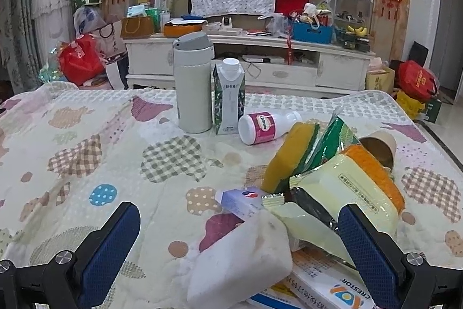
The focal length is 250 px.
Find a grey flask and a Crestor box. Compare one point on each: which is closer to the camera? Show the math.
Grey flask: pixel (192, 80), depth ≈ 40.2 cm
Crestor box: pixel (335, 292), depth ≈ 15.1 cm
Depths: 15.1 < 40.2
Closer: Crestor box
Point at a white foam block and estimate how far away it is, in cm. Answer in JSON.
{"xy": [242, 263], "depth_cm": 15.4}
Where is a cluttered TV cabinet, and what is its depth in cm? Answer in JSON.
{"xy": [250, 57], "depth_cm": 184.1}
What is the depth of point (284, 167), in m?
0.237
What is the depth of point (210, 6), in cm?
189.6
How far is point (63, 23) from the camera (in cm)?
176.9
